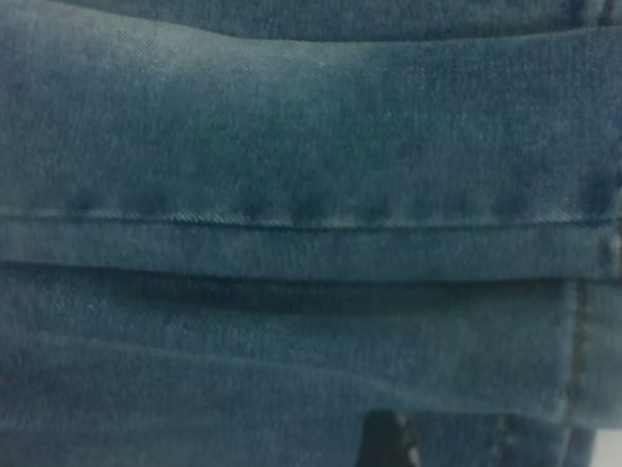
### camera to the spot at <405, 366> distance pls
22.4cm

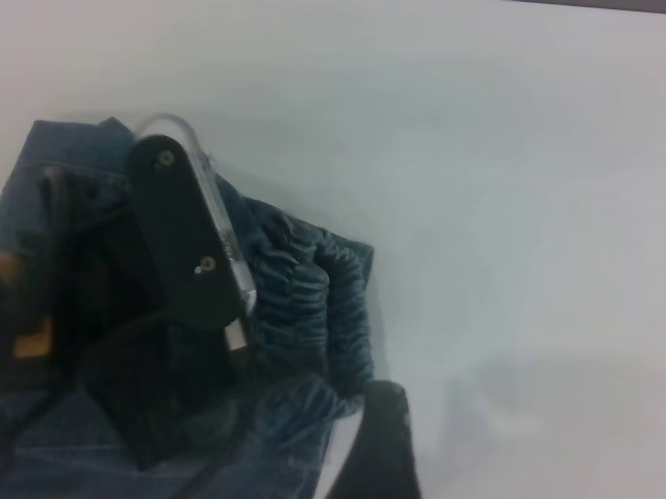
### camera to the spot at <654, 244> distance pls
39.6cm

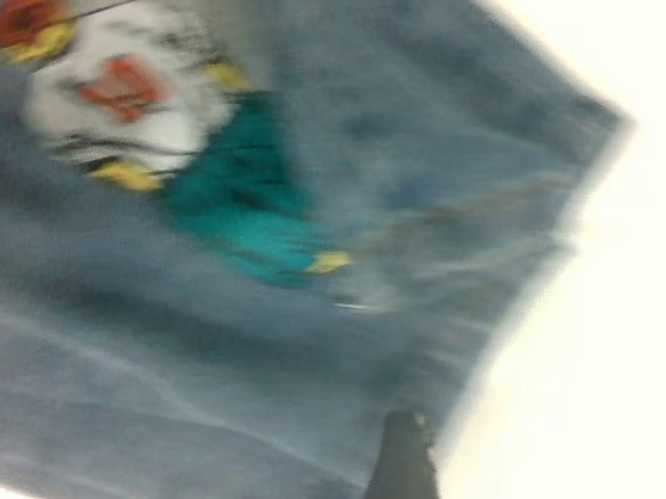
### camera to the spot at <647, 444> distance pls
24.6cm

